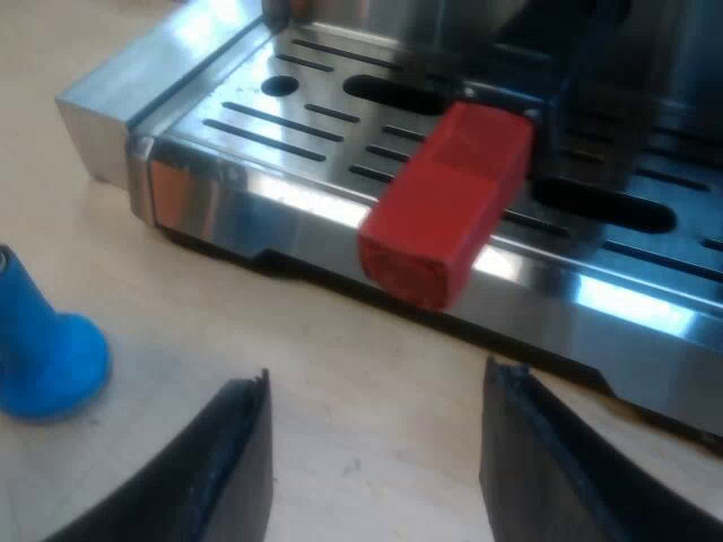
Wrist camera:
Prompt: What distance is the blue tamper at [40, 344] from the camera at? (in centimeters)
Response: Estimated at 27.6 centimetres.

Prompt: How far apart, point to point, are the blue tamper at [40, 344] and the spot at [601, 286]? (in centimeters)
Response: They're about 21.8 centimetres apart.

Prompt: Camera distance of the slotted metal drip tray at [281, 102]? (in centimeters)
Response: Around 34.2 centimetres.

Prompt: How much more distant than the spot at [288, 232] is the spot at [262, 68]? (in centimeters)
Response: I'd say 6.1 centimetres.

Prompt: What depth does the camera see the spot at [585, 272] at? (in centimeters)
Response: About 25.8 centimetres from the camera.

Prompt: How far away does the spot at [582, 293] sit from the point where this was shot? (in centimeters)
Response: Estimated at 25.6 centimetres.

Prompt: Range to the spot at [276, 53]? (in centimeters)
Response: The depth is 37.4 centimetres.

